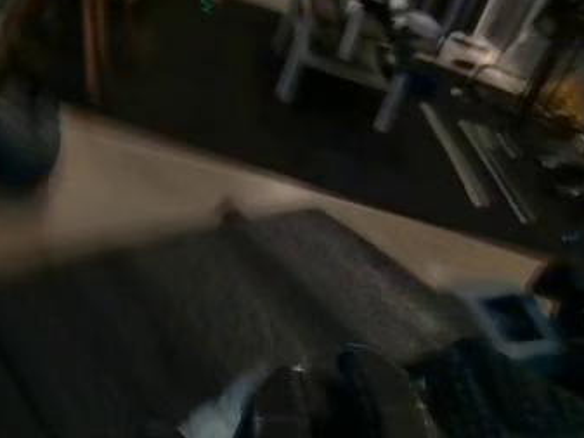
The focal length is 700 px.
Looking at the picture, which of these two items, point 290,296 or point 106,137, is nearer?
point 290,296

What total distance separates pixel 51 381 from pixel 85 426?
0.083 feet

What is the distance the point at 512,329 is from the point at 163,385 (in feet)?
0.645

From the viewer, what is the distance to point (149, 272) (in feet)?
1.015

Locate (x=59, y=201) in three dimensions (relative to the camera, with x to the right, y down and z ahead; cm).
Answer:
(-13.3, -1.0, 40.7)

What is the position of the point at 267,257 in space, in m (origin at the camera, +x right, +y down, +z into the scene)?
(-0.011, 0.018, 0.340)

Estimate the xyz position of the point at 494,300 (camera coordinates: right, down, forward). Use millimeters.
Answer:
(106, 43, 370)

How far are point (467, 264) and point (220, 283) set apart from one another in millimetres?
252

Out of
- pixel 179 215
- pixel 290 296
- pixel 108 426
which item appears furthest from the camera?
pixel 179 215

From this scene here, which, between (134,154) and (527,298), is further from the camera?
(134,154)

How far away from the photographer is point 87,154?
466 mm

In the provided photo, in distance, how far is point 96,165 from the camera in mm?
458

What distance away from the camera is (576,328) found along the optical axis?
362 mm

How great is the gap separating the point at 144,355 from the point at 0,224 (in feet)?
0.503

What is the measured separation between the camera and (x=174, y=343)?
27.0cm

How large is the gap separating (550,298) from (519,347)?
0.040 metres

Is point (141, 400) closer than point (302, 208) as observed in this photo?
Yes

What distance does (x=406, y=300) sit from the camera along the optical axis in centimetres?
33.0

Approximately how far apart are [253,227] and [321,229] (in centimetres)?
3.7

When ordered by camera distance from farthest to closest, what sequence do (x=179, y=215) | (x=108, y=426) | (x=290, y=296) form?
1. (x=179, y=215)
2. (x=290, y=296)
3. (x=108, y=426)

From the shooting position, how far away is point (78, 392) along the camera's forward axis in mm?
239

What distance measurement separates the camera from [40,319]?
0.881 feet

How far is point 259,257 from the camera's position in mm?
339
